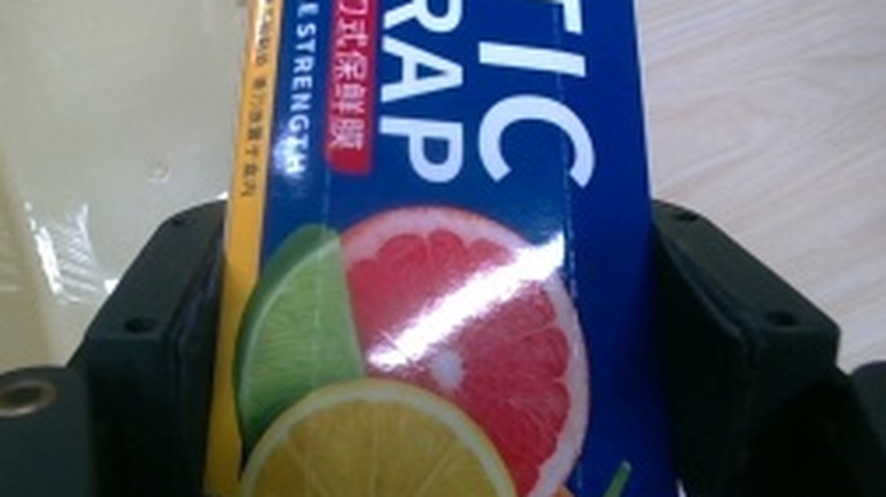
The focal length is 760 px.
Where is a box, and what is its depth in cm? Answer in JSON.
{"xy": [439, 390], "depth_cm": 8.2}
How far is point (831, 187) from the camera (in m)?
0.411
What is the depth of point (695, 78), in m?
0.412
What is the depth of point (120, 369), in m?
0.071
